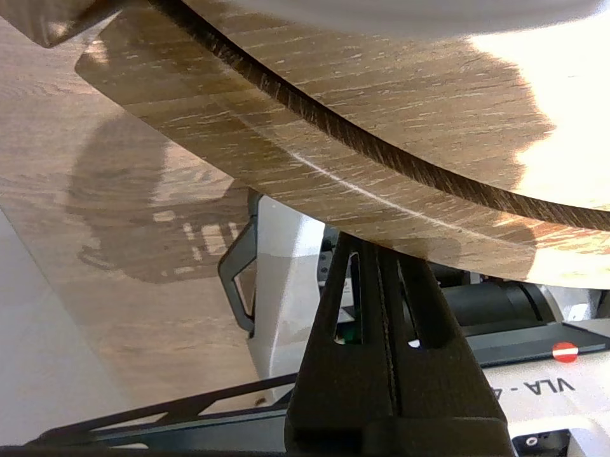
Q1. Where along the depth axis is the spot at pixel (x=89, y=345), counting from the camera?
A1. That's 1117 millimeters.

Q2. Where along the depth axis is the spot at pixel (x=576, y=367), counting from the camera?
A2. That's 308 millimeters.

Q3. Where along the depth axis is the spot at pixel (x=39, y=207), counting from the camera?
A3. That's 890 millimeters.

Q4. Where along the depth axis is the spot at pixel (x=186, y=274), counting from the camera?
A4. That's 1001 millimeters.

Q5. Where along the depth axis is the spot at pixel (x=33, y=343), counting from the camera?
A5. That's 931 millimeters.

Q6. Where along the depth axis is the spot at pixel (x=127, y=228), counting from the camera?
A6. That's 924 millimeters.

